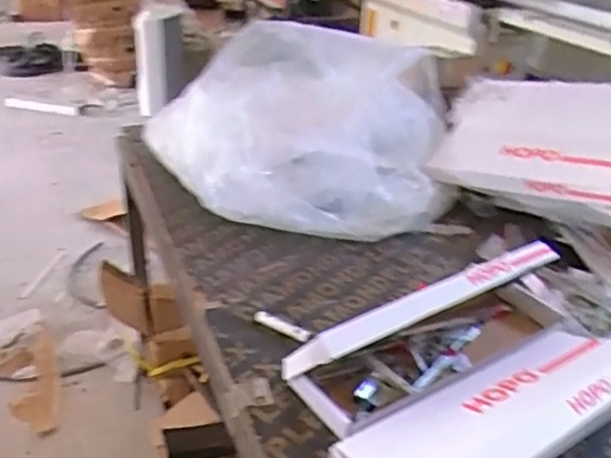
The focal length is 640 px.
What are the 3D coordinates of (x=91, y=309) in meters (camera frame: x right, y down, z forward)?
(-0.827, 0.311, 2.459)

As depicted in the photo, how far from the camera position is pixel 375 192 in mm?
1297

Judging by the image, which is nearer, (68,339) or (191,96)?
(191,96)

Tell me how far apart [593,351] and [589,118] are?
1.908 feet

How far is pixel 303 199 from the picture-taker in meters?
1.341

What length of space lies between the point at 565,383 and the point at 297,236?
0.581 metres

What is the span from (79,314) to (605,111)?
1977mm

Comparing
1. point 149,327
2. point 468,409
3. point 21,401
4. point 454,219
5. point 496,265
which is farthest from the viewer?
point 21,401

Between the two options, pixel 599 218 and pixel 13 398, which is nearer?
pixel 599 218

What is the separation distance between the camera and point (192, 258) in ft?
3.845

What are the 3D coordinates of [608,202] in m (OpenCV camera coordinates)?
(0.531, -0.047, 1.118)

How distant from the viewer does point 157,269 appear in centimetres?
271.7

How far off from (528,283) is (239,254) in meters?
0.498

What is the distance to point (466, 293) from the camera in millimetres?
855

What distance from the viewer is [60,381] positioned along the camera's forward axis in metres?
2.061

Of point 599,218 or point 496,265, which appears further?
point 599,218

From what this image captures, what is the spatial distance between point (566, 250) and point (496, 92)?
449 millimetres

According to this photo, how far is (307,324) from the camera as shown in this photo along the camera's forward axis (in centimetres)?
99.7

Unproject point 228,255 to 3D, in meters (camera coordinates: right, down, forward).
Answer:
(-0.140, 0.048, 1.159)

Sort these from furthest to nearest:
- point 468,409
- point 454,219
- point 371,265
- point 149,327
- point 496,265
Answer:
point 149,327 → point 454,219 → point 371,265 → point 496,265 → point 468,409

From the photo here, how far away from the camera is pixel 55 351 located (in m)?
2.111

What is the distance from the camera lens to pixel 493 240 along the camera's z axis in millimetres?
1184

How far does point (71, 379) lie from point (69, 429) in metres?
0.246
